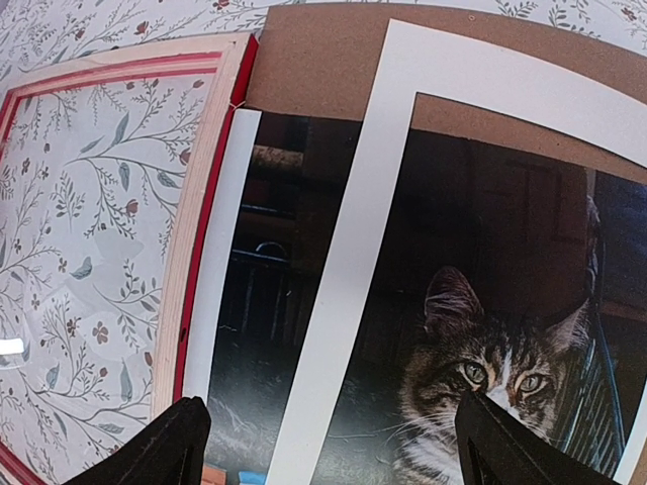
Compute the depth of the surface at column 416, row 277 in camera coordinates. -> 6.7 in
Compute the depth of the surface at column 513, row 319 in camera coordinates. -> 6.3 in
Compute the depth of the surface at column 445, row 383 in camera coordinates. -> 6.3 in
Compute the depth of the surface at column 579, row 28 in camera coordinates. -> 6.7 in
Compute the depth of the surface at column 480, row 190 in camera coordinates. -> 6.6 in
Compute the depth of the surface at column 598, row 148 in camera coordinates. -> 6.2 in
